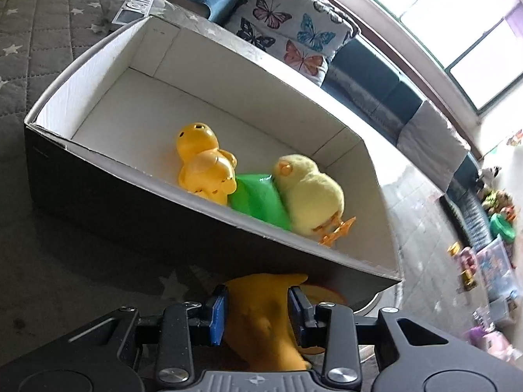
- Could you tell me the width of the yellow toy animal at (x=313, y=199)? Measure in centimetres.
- 5 centimeters.
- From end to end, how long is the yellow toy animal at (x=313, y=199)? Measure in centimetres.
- 8 centimeters.
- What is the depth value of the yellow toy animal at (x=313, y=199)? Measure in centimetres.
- 23 centimeters.
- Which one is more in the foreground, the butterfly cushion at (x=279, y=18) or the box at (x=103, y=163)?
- The box.
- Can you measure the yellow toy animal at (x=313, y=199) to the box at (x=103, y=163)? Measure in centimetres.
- 16 centimeters.
